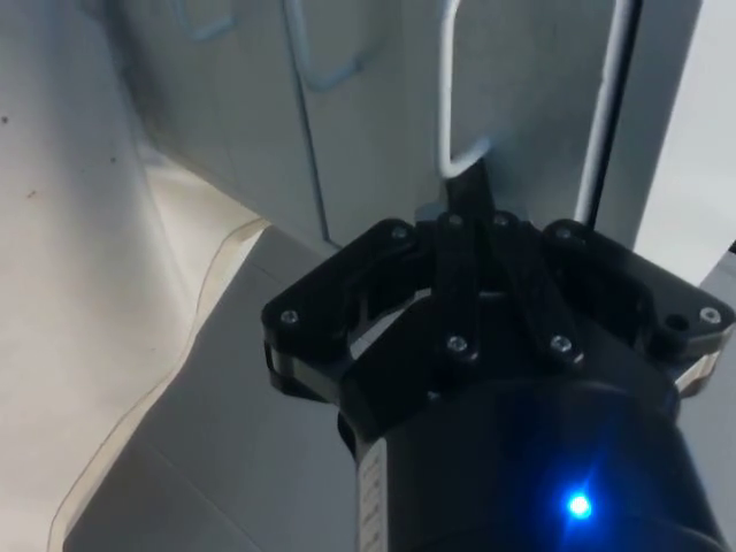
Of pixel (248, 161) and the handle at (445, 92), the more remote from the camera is pixel (248, 161).
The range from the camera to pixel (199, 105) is 407 millimeters.
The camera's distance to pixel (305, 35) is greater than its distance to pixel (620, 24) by 104 millimeters.
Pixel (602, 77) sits 196 millimeters from the camera.
